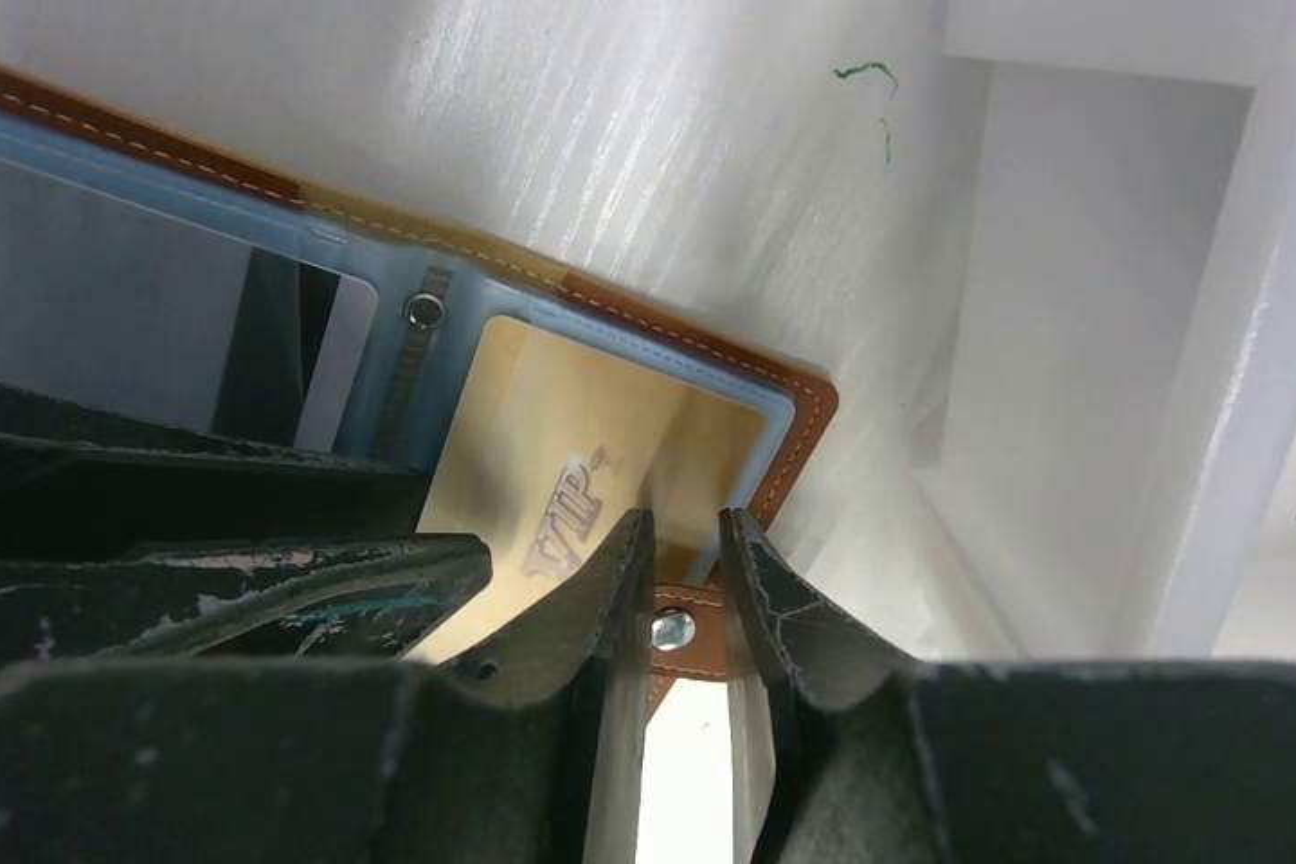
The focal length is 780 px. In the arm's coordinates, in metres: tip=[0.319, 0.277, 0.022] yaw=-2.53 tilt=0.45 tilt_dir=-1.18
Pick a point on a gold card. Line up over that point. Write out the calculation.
Gold card: at (587, 440)
Going straight down, the gripper lands at: (682, 509)
Gap right in the image ≈ -0.018 m
Gap up in the image ≈ 0.016 m
Image right, in the arm's axes = (cos(yaw), sin(yaw)) = (cos(-2.53), sin(-2.53)) = (-0.819, -0.574)
Image up, in the arm's axes = (-sin(yaw), cos(yaw)) = (0.574, -0.819)
Move = gap right × image right + gap up × image up = -0.018 × (-0.819, -0.574) + 0.016 × (0.574, -0.819) = (0.024, -0.003) m
Goal = tip + move = (0.319, 0.277) + (0.024, -0.003) = (0.343, 0.274) m
Distance to move = √(0.024² + (-0.003)²) = 0.024 m
Lined up to begin with (within 0.02 m)? 0.024 ≥ 0.02, so no
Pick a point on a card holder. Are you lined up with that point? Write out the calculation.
Card holder: at (179, 288)
Going straight down, the gripper lands at: (682, 509)
Gap right in the image ≈ -0.077 m
Gap up in the image ≈ 0.048 m
Image right, in the arm's axes = (cos(yaw), sin(yaw)) = (cos(-2.53), sin(-2.53)) = (-0.819, -0.574)
Image up, in the arm's axes = (-sin(yaw), cos(yaw)) = (0.574, -0.819)
Move = gap right × image right + gap up × image up = -0.077 × (-0.819, -0.574) + 0.048 × (0.574, -0.819) = (0.091, 0.005) m
Goal = tip + move = (0.319, 0.277) + (0.091, 0.005) = (0.410, 0.282) m
Distance to move = √(0.091² + 0.005²) = 0.091 m
Lined up (within 0.02 m)? 0.091 ≥ 0.02, so no
